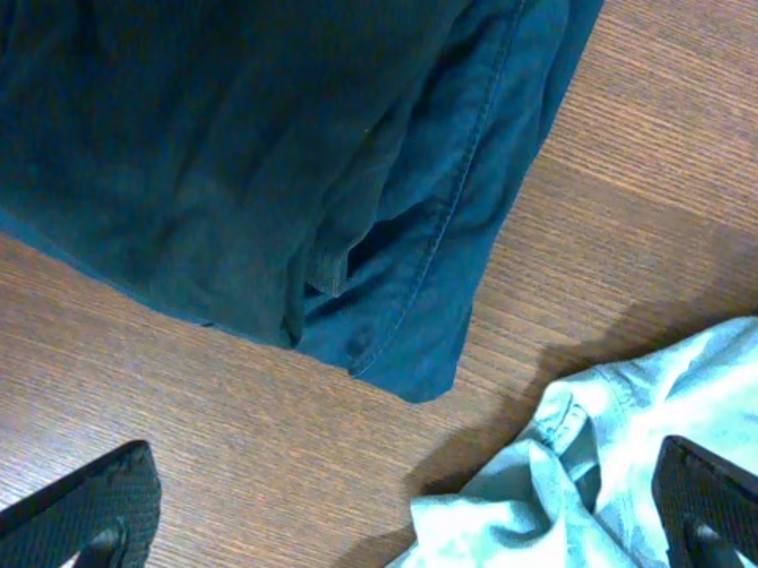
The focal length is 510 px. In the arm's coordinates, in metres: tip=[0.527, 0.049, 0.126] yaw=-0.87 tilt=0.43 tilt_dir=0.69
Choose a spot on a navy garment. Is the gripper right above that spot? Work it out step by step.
Navy garment: pixel (220, 158)
Going straight down, the gripper lands at: (406, 371)
Error right in the image ≈ -0.056 m
Error up in the image ≈ 0.070 m
Image right, in the arm's axes = (cos(yaw), sin(yaw)) = (cos(-0.87), sin(-0.87)) = (0.645, -0.764)
Image up, in the arm's axes = (-sin(yaw), cos(yaw)) = (0.764, 0.645)
Move = error right * image right + error up * image up = -0.056 * (0.645, -0.764) + 0.070 * (0.764, 0.645) = (0.017, 0.088) m
Target = tip + move = (0.527, 0.049) + (0.017, 0.088) = (0.544, 0.137) m
Distance to move = sqrt(0.017^2 + 0.088^2) = 0.090 m
Lined up (within 0.02 m)? 0.090 >= 0.02, so no
